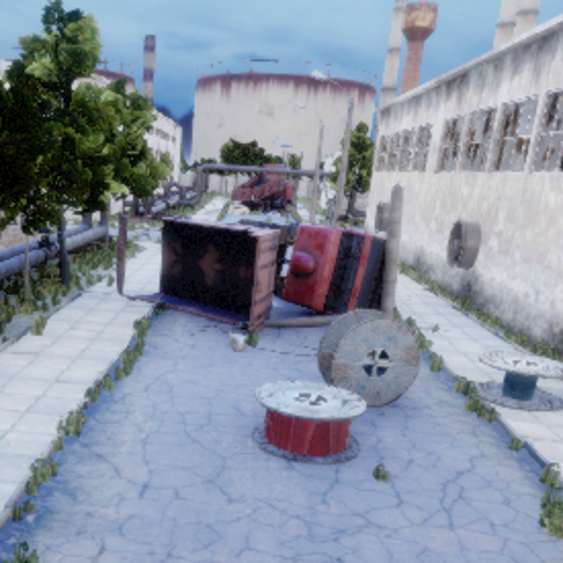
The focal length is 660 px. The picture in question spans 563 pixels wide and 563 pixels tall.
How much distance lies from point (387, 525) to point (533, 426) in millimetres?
6353

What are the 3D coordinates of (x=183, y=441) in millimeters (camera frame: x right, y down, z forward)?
(-1867, 3029, 11892)

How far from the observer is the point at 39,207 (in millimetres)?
17093

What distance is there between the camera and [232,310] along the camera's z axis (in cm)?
2341

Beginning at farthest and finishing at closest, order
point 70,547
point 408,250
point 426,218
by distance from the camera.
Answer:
point 408,250, point 426,218, point 70,547

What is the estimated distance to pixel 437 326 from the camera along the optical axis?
23878 mm

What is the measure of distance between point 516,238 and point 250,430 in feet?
52.2

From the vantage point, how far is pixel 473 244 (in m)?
29.0

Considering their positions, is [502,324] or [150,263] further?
[150,263]

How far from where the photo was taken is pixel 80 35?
78.1 feet

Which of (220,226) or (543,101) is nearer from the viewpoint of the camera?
(220,226)

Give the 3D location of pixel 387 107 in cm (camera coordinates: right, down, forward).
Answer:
(727, -1216, 5211)

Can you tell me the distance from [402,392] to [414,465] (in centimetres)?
320

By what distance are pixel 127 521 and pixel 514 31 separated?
3593 inches

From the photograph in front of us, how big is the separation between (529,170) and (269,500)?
1896 cm

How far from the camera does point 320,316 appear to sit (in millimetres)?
24647

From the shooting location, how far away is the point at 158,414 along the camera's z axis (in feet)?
43.0

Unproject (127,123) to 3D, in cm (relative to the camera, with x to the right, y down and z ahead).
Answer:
(-862, -841, 3687)

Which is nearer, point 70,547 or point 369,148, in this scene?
point 70,547

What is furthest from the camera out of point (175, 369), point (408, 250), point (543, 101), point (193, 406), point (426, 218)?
point (408, 250)

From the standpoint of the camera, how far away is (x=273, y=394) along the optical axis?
12479 mm

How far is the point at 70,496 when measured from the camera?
930 cm

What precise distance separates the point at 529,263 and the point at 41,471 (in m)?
19.0
